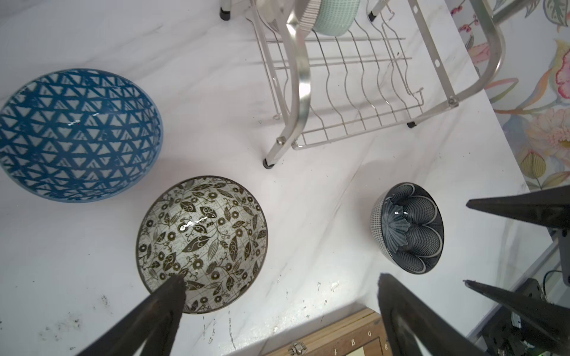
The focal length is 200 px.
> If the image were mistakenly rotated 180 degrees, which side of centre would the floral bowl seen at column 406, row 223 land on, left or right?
Left
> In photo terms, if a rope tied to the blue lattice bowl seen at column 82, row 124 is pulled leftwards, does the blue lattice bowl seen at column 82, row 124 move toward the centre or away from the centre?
Away from the centre
